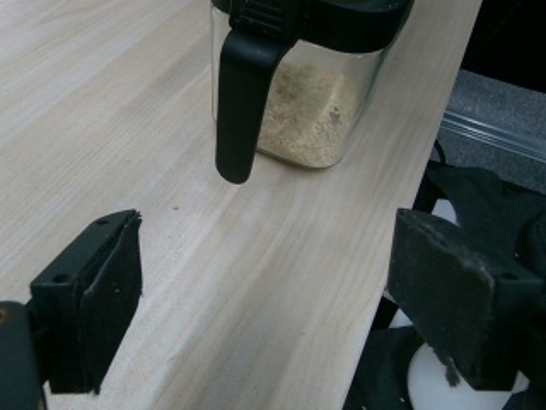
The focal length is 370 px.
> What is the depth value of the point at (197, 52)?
~23.7 cm
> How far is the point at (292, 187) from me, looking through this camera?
~18.4 cm
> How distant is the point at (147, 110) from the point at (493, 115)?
~123.3 cm
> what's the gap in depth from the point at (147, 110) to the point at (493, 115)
~97.1 cm
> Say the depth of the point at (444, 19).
~28.9 cm
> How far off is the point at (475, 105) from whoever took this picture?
~119.1 cm
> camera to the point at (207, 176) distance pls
~18.0 cm
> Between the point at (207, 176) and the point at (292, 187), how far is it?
~4.2 cm
